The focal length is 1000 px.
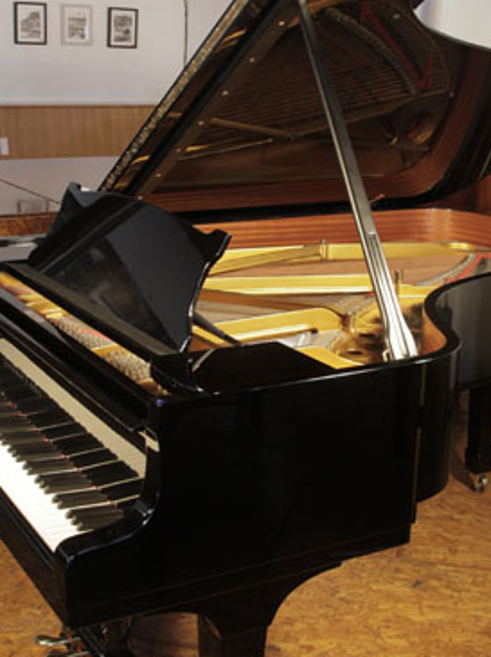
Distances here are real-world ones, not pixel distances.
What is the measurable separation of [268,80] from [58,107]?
506cm

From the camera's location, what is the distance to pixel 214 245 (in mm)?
2025

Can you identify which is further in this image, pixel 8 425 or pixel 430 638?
pixel 430 638

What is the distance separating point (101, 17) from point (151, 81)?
26.7 inches

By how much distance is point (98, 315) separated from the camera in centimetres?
214

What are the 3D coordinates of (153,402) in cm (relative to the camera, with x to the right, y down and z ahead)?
(-15, 12, 165)

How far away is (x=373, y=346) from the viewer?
8.70 feet

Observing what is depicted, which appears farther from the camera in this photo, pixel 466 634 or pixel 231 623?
pixel 466 634

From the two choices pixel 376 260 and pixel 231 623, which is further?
pixel 376 260

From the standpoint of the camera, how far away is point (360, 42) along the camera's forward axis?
109 inches

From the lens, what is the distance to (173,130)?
104 inches

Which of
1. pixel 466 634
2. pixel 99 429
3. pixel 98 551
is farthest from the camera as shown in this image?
pixel 466 634

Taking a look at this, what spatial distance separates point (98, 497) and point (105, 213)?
824 millimetres

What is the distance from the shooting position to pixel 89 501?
1.83m

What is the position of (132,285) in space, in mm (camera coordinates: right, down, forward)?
(-246, -94, 2176)

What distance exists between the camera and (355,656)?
272 centimetres

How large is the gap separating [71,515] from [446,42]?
193 centimetres

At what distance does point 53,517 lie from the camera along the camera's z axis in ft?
5.85

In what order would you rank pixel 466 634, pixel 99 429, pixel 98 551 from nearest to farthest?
pixel 98 551 → pixel 99 429 → pixel 466 634

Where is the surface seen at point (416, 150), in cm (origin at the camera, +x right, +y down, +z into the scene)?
(59, -62, 350)

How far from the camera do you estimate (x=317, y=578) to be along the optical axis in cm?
310

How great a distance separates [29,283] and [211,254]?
0.60 m

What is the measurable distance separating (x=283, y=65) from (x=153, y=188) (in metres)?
0.52
